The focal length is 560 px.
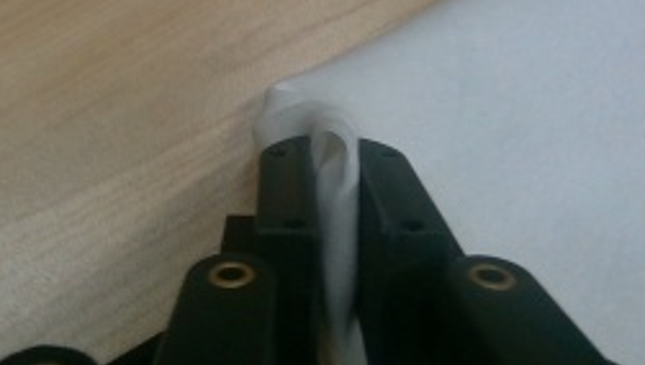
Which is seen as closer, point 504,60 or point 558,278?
point 558,278

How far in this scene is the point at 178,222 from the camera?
11.5 cm

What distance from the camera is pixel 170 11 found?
0.13m

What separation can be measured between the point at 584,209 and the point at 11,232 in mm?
112

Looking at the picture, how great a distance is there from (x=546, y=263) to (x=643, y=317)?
19mm

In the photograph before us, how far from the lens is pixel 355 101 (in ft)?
0.36

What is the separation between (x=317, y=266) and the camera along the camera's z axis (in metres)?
0.07

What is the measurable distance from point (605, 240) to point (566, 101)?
1.26 inches

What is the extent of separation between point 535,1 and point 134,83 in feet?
0.33

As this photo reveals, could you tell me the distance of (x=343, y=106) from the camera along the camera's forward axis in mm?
107

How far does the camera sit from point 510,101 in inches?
4.70

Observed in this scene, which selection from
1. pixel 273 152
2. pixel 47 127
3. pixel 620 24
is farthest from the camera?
pixel 620 24

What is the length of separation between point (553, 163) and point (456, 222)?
27 millimetres

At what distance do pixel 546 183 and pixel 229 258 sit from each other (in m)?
0.07

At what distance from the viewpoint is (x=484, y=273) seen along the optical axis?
71 mm

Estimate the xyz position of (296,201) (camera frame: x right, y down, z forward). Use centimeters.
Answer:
(-0.4, 0.3, 8.0)

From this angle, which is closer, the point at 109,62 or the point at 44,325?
the point at 44,325

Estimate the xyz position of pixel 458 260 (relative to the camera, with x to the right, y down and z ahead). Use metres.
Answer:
(0.016, 0.009, 0.071)

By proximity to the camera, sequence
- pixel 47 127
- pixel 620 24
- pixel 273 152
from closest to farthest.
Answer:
pixel 273 152 → pixel 47 127 → pixel 620 24

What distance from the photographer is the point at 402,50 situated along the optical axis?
4.76 inches

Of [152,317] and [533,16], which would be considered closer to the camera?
[152,317]

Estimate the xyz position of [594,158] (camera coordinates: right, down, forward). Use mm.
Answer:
(55, -5, 119)

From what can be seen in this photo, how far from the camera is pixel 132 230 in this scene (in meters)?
0.11
